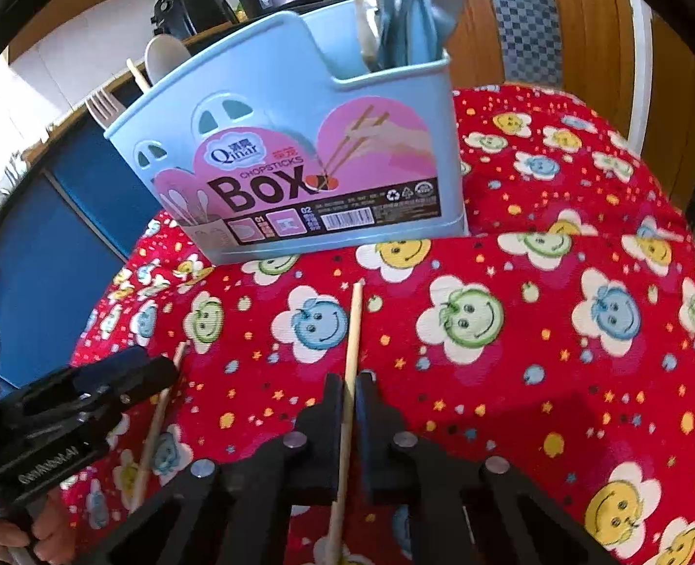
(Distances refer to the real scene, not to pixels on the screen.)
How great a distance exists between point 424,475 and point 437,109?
125 millimetres

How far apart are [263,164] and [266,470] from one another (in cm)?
12.3

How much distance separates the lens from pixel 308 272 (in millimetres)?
164

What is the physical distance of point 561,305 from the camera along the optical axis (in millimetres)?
108

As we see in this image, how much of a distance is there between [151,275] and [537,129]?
0.401 meters

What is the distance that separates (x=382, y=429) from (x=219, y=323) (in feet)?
0.394

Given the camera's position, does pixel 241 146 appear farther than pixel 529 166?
No

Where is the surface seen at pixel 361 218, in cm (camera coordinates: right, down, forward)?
(0.7, -3.3, 15.1)

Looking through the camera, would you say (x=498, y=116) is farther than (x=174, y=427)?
Yes

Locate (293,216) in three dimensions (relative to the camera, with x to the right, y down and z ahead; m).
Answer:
(-0.029, -0.035, 0.155)

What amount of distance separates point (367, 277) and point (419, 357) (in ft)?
0.165

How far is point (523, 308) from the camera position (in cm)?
11.4

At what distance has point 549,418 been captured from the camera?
0.283ft

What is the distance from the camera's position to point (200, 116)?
0.108 m

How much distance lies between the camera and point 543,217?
151mm

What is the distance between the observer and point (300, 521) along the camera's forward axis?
91 millimetres

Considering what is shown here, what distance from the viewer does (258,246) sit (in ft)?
0.591

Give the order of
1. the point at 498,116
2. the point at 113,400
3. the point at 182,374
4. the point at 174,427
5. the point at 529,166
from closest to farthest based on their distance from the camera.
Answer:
the point at 113,400
the point at 174,427
the point at 182,374
the point at 529,166
the point at 498,116

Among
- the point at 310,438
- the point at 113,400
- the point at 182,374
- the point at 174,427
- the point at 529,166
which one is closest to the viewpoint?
the point at 310,438

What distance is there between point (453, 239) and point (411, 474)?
4.47 inches

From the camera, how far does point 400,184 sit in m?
0.132

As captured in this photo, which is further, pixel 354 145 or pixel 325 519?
pixel 354 145

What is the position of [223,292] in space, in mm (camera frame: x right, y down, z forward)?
(-77, 5, 174)
